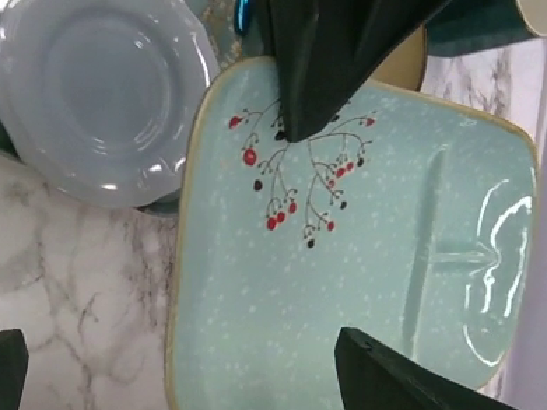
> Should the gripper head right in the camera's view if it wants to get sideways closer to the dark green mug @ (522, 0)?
yes
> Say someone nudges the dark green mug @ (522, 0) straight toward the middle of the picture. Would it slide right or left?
left
